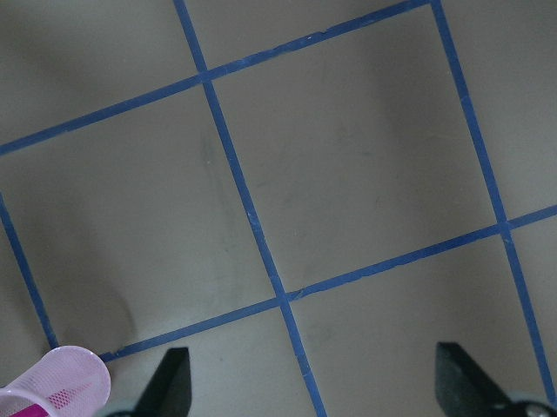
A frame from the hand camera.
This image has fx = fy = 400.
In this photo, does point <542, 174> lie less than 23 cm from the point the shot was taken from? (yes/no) No.
